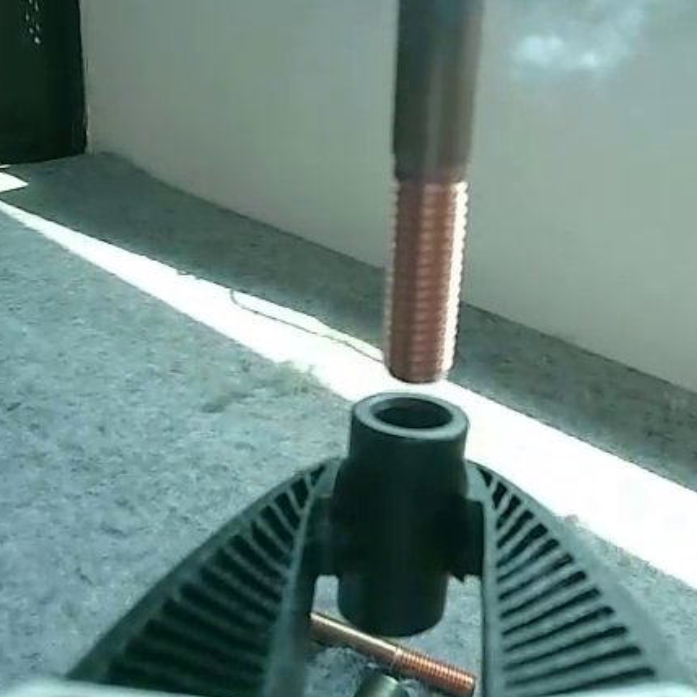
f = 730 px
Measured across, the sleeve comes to 2.2 centimeters.
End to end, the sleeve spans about 4.0 centimeters.
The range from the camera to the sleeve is 11.6 centimeters.
